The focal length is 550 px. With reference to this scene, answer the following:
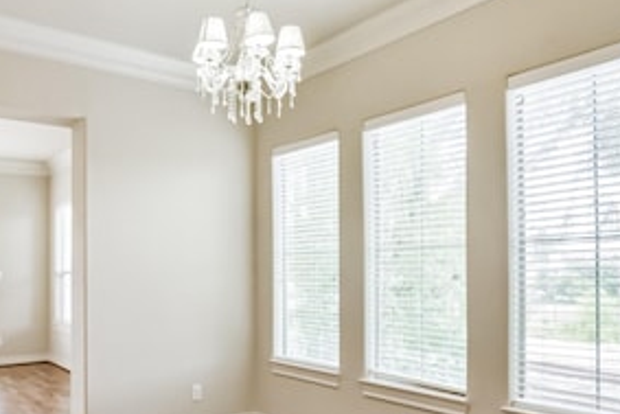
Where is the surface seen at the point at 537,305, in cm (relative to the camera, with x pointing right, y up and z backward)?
(112, -52, -298)

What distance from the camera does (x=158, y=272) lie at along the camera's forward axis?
4115 mm

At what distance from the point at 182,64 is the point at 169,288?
1.72 meters

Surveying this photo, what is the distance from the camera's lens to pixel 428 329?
3453mm

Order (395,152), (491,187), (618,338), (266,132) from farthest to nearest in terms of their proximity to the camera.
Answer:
(266,132) > (395,152) > (491,187) > (618,338)

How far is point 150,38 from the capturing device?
3.85m

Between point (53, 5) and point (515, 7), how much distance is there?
8.57ft

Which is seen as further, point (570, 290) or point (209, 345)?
point (209, 345)

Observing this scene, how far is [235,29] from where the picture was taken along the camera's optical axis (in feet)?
12.3

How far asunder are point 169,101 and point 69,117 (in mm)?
829

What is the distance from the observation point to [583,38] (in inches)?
116

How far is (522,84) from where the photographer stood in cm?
312

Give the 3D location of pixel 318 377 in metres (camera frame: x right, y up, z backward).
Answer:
(0.04, -1.29, -4.07)

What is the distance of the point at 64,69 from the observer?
3.76 metres

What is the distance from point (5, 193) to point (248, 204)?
14.9 feet

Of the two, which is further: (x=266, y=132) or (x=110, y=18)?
(x=266, y=132)

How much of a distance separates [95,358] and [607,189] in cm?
322

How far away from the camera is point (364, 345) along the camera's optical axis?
3777 mm

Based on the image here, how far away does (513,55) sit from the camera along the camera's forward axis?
3.17m

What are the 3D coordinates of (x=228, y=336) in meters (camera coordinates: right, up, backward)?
(-0.70, -1.09, -4.47)

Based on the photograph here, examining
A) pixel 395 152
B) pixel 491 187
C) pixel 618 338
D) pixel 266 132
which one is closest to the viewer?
pixel 618 338

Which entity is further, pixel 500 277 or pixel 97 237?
pixel 97 237

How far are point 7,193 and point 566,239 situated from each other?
7041mm
